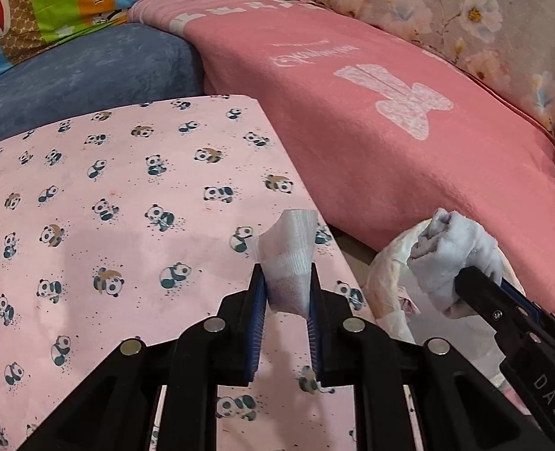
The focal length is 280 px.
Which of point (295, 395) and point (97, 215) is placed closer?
point (295, 395)

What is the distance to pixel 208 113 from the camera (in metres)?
0.399

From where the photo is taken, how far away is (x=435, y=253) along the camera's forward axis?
129mm

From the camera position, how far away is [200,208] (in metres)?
0.302

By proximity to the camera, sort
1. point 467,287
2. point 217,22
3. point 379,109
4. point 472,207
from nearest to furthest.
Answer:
point 467,287
point 472,207
point 379,109
point 217,22

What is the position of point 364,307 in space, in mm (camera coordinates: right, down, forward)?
(88, 85, 267)

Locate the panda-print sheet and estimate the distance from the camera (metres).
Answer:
(99, 221), 0.265 metres

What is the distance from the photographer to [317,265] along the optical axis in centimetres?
28.5

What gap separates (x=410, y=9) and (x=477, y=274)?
1.011m

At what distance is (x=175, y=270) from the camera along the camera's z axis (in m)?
0.256

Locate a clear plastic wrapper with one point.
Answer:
(289,263)

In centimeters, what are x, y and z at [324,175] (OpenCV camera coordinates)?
(8.6, -9.1, 50.4)

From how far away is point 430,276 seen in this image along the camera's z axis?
0.447 ft

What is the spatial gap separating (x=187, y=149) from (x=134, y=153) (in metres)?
0.075

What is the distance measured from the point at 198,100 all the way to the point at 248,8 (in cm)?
50.9

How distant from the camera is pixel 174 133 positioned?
14.21 inches

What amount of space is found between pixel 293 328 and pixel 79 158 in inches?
13.63

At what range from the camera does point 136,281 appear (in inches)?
9.50

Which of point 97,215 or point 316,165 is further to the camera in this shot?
point 316,165
